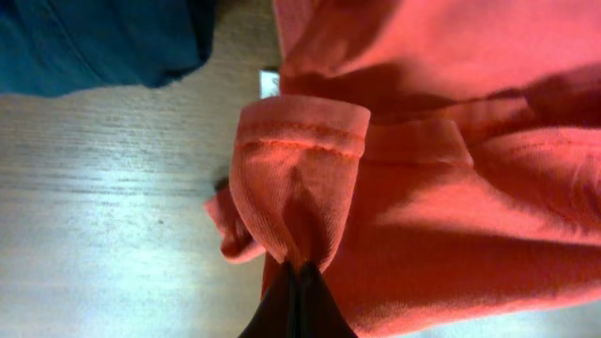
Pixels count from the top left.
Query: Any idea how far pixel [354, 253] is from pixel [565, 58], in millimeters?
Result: 137 mm
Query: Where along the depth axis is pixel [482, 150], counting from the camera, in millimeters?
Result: 163 mm
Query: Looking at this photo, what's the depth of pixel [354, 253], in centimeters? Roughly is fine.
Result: 16 cm
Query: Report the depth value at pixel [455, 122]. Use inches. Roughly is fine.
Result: 6 in
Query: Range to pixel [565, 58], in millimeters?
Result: 142 mm
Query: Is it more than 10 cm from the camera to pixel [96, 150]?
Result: yes
